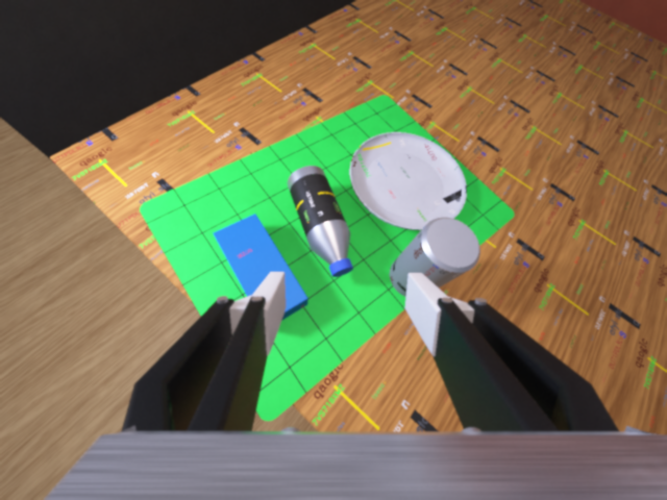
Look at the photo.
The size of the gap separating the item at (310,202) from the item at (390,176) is 41 millimetres.
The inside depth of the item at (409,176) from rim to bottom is 17 millimetres.
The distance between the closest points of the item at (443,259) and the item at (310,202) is 58 millimetres.
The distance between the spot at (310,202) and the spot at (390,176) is 180 millimetres.
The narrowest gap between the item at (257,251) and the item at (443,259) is 123 millimetres.
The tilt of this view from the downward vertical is 25°.
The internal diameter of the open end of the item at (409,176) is 197 millimetres.
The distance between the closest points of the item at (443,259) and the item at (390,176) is 38 millimetres.
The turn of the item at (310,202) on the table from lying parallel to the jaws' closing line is 69°.
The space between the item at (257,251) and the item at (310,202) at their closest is 40 millimetres.
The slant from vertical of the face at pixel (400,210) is 89°.
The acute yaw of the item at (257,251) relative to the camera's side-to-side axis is 57°.
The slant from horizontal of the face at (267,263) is 0°.
